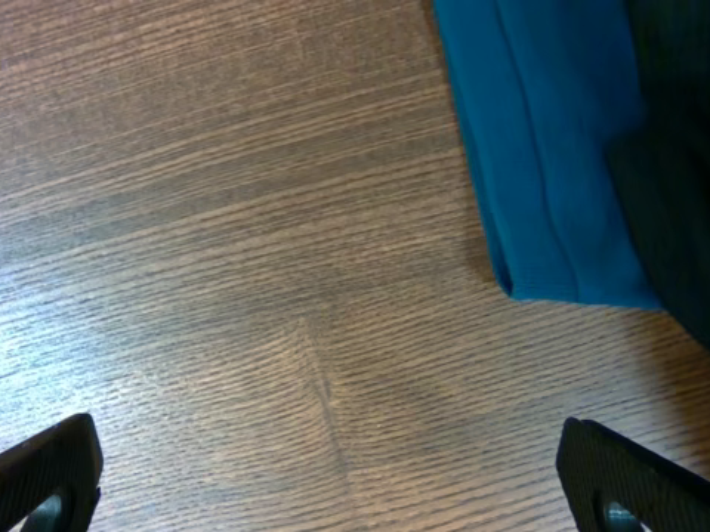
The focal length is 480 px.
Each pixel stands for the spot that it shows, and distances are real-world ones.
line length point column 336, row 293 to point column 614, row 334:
9.6 cm
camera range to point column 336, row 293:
16.5 cm
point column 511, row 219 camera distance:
15.5 cm
